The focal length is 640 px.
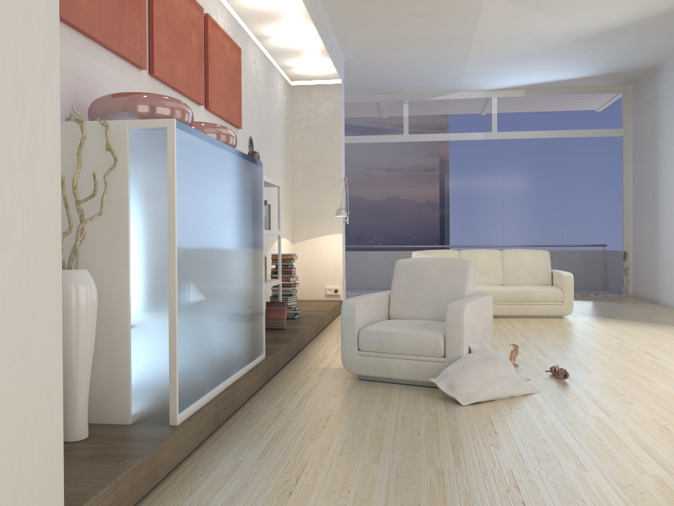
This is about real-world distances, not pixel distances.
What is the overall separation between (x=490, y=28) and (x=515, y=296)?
3.33 m

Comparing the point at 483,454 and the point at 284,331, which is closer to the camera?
the point at 483,454

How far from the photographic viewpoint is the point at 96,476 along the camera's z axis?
2.30 meters

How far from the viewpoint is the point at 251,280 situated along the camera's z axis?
13.8 feet

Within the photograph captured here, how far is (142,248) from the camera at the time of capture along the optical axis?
9.58 ft

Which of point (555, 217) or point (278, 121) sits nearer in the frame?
point (278, 121)

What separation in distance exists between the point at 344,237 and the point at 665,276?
4.77 meters

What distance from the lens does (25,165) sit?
1741 mm

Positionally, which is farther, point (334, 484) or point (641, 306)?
point (641, 306)

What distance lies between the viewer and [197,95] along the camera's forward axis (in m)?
5.04

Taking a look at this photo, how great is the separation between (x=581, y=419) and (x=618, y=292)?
817cm

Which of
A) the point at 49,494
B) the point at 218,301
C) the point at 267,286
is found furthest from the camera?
the point at 267,286

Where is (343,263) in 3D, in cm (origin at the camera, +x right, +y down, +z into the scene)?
(9, 14, 901)

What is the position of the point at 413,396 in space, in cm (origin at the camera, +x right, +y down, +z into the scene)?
(49, 92, 410)

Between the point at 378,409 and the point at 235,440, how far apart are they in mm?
943

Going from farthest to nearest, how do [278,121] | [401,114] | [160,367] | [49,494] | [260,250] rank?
1. [401,114]
2. [278,121]
3. [260,250]
4. [160,367]
5. [49,494]

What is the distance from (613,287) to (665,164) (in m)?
2.48

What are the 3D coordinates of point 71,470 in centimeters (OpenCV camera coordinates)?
(-98, 80, 236)

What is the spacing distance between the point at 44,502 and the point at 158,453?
0.81 metres

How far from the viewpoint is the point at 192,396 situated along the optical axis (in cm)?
311

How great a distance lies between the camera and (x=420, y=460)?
9.56 feet

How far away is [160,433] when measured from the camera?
110 inches

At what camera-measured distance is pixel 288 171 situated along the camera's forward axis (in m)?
8.71
